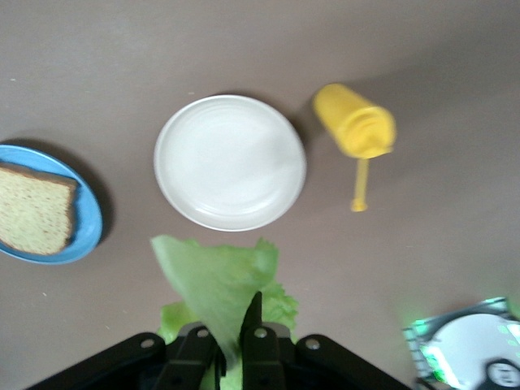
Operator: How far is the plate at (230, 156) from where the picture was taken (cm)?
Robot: 44 cm
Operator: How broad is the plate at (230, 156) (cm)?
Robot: 20 cm
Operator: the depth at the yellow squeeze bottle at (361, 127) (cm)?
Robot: 27 cm
